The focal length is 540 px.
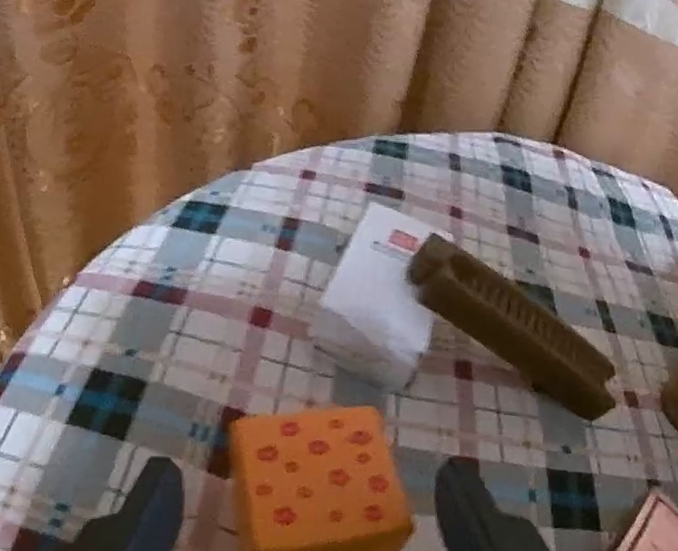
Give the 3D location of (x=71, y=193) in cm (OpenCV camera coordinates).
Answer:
(-27.8, -9.1, 51.4)

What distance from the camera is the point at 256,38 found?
39.8 centimetres

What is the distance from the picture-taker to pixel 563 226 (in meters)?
0.31

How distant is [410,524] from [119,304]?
0.13 metres

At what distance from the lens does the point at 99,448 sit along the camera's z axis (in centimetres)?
14.7

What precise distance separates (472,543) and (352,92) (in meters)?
0.41

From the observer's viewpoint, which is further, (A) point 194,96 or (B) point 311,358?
(A) point 194,96

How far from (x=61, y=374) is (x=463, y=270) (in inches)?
5.79

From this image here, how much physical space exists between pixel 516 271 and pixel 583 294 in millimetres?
39

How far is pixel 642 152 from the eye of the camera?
0.41 m

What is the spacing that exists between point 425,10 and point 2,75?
38.0cm

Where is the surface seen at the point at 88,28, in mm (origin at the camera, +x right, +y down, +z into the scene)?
(-229, -239, 432)

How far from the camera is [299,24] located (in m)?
0.45

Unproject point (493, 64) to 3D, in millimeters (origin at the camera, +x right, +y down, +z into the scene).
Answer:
(124, -172, 401)

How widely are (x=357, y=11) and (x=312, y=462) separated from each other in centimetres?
37.8

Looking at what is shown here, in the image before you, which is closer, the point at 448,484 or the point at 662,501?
the point at 448,484

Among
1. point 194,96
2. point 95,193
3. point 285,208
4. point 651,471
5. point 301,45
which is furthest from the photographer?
point 95,193

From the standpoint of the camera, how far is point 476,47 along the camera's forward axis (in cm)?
39.7

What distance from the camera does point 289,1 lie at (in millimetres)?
434

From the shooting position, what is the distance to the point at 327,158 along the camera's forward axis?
30.3 cm

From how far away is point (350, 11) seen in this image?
40.5 centimetres

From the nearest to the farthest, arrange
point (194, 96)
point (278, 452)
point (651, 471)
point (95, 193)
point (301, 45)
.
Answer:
point (278, 452) → point (651, 471) → point (194, 96) → point (301, 45) → point (95, 193)

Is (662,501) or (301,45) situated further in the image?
(301,45)
